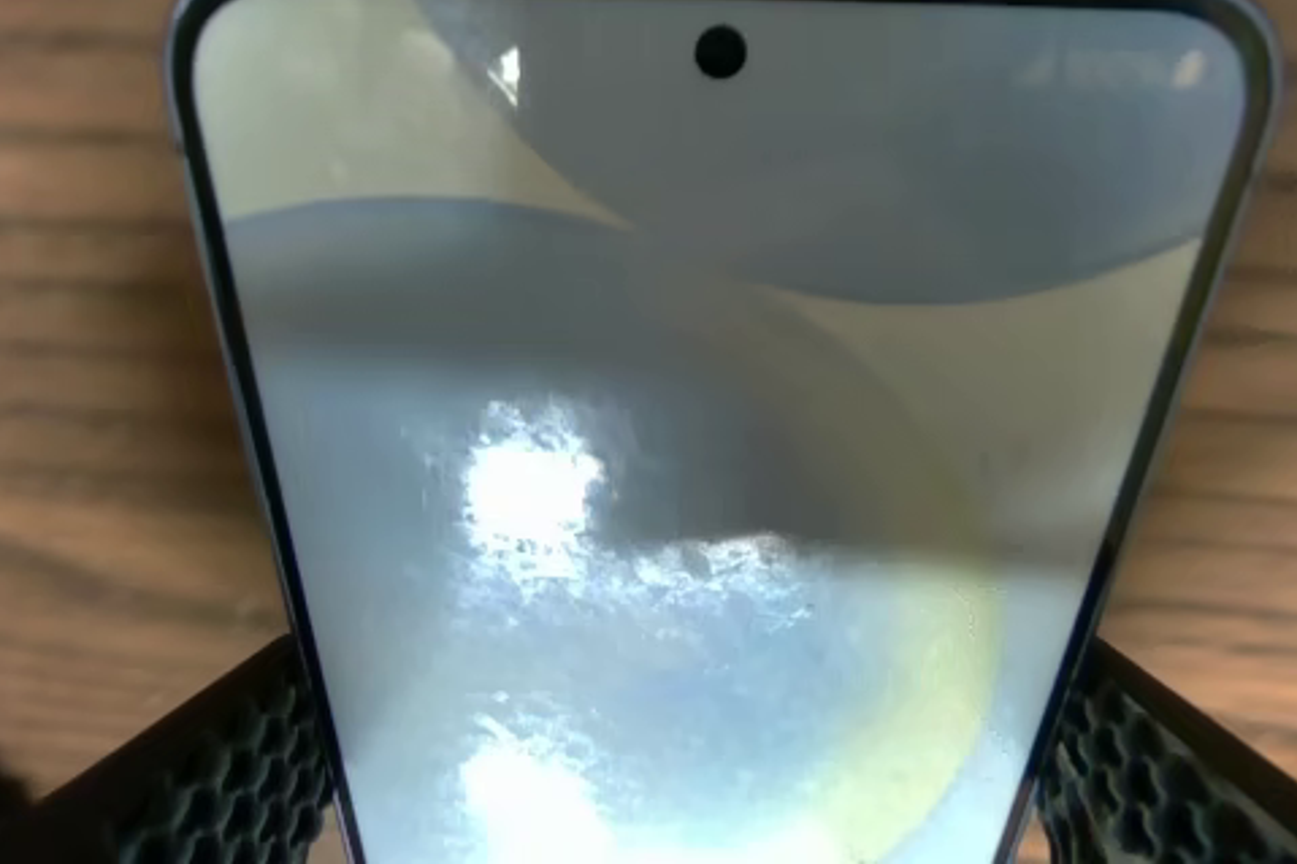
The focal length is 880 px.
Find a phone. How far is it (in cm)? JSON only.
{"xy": [718, 245], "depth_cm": 6.3}
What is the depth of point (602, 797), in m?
0.092
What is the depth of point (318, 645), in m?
0.083
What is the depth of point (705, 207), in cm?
6.2
